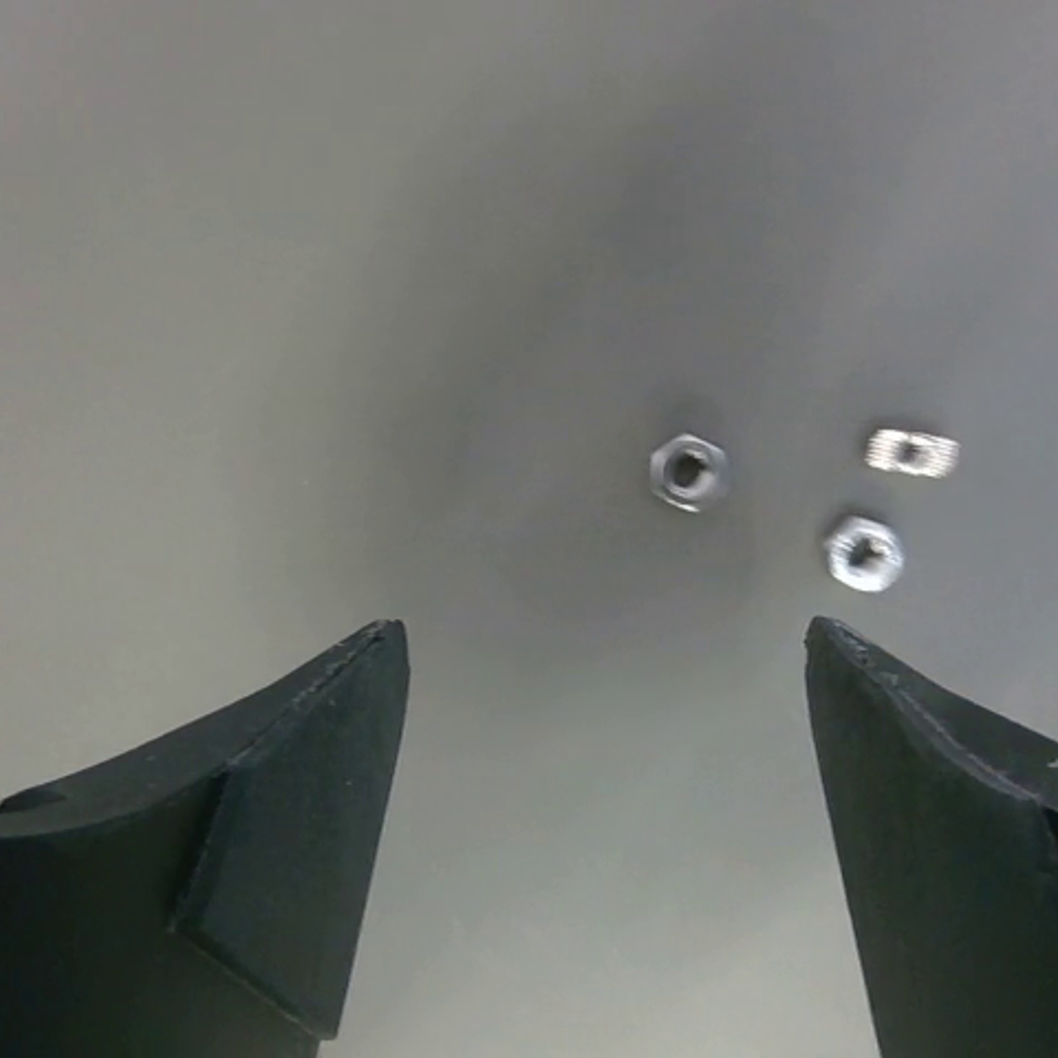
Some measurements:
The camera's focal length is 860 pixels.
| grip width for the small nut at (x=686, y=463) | 1.5 cm |
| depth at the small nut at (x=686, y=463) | 16.8 cm |
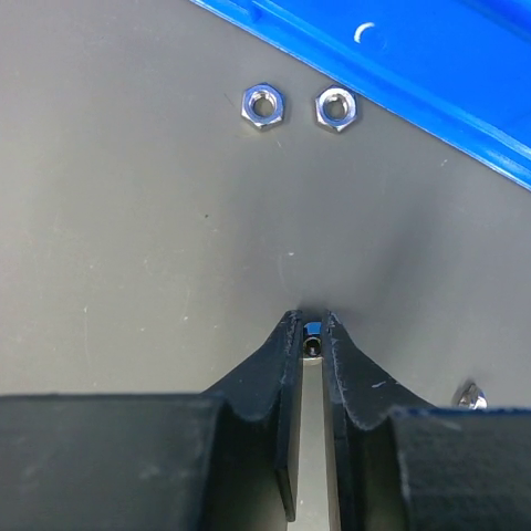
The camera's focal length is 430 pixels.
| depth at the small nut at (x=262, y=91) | 14.1 cm |
